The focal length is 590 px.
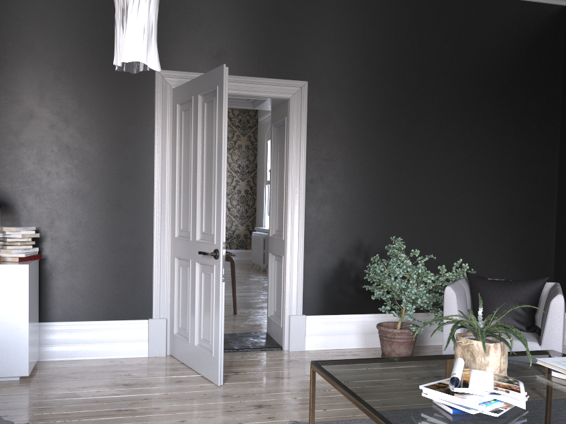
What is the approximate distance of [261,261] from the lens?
12.6 metres

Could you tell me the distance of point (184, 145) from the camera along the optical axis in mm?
5084

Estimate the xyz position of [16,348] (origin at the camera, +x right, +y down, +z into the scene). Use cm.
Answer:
(-198, 102, 435)

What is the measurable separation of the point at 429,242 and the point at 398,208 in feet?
1.59

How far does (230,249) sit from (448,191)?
9155 mm

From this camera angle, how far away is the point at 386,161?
582 centimetres

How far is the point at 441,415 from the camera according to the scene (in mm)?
2211

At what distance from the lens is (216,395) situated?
416cm

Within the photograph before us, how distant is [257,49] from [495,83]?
248 cm

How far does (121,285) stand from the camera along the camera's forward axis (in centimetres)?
518

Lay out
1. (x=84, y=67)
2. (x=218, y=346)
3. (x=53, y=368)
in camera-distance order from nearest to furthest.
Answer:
(x=218, y=346) → (x=53, y=368) → (x=84, y=67)

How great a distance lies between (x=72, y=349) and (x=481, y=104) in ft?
15.0

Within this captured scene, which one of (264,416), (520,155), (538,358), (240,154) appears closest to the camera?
(538,358)

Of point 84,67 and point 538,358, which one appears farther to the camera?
point 84,67

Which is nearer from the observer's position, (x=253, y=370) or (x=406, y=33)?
(x=253, y=370)

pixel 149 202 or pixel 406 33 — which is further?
pixel 406 33

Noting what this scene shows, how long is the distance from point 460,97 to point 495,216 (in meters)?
1.26

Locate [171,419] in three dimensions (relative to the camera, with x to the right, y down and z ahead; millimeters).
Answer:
(-697, 1303, 3658)

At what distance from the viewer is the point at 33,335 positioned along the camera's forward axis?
463 centimetres

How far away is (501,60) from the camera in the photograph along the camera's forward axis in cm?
615

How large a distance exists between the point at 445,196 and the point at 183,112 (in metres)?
2.73

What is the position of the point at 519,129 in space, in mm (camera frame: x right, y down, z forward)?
(2442, -852, 6213)

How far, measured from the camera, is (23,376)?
14.8 feet
